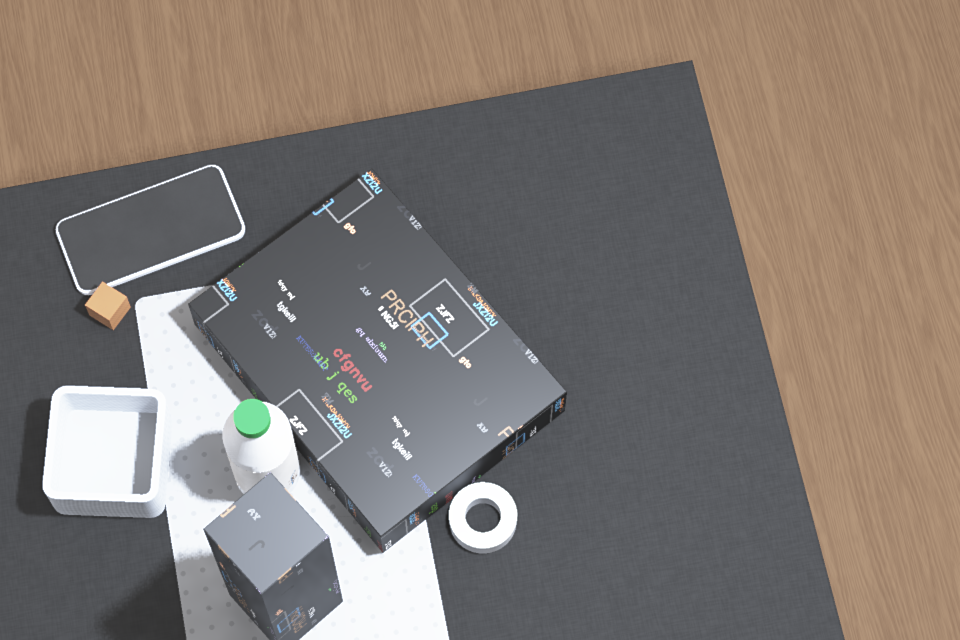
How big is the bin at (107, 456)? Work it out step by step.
True size ≈ 11.0 cm
Endpoints: (104, 515), (111, 388)
Size in pixels = √((111 - 104)² + (515 - 388)²) = 127 px
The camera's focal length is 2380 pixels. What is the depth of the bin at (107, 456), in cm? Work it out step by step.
Depth = focal length × true size / size in pixels = 2380 × 11.0 / 127 = 206.1 cm
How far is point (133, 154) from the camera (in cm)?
321.1
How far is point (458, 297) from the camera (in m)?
2.095
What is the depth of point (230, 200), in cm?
217.9
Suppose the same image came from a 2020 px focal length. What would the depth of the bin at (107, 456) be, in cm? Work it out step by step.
Depth = focal length × true size / size in pixels = 2020 × 11.0 / 127 = 175.0 cm
